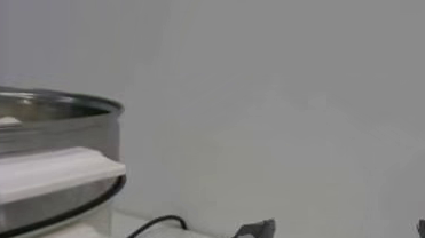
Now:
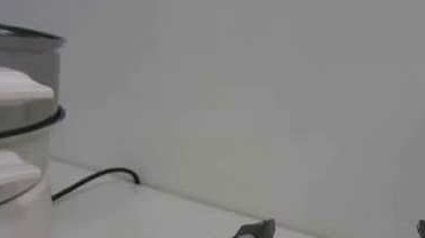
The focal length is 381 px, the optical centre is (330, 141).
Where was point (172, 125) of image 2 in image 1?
[217, 169]
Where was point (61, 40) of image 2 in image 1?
[121, 109]
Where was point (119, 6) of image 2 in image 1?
[161, 58]
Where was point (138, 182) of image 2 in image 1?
[184, 228]
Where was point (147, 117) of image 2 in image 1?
[192, 163]
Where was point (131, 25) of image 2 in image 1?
[172, 76]
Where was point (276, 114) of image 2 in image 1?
[320, 154]
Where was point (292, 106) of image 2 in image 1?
[336, 145]
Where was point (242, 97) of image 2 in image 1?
[285, 139]
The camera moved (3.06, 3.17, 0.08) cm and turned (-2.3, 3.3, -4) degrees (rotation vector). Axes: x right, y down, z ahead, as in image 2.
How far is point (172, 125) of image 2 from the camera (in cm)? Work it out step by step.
Match in image 1: (217, 169)
Lens distortion: small
Without the rotation = (217, 169) rotated by (2.3, -3.3, 4) degrees = (192, 145)
Parallax in x = 192 − 172 = 20 px
Pixels from centre = 192 − 330 = -138 px
Depth = (focal length × move right − pixels from centre × move ahead) ÷ parallax = (381 × 3.06 − (-138) × 0.08) ÷ 20 = (1165.86 − (-11.04)) ÷ 20 = 1176.9 ÷ 20 = 58.8 cm
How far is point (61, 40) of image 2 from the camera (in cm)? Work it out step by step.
Match in image 1: (121, 109)
Lens distortion: small
Without the rotation = (121, 109) rotated by (2.3, -3.3, 4) degrees = (94, 76)
Parallax in y = 76 − 40 = 36 px
Pixels from centre = 76 − 141 = -65 px
Depth = (focal length × move down − pixels from centre × move ahead) ÷ parallax = (381 × 3.17 − (-65) × 0.08) ÷ 36 = (1207.77 − (-5.2)) ÷ 36 = 1212.97 ÷ 36 = 33.7 cm
